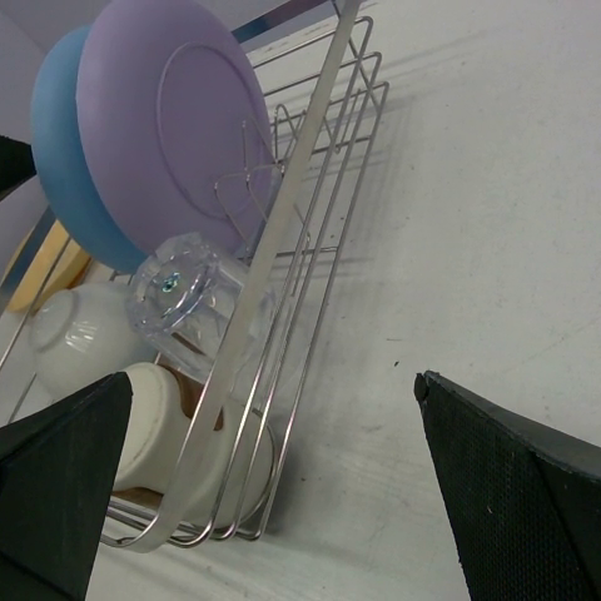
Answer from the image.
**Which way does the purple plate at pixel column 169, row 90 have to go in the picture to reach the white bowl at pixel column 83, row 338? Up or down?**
Down

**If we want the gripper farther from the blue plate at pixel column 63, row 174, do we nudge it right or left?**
Right

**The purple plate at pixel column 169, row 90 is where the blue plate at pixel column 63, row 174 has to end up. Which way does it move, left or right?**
Right

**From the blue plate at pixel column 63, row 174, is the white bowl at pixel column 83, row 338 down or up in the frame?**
Down

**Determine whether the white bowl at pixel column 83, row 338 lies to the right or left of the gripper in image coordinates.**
Left

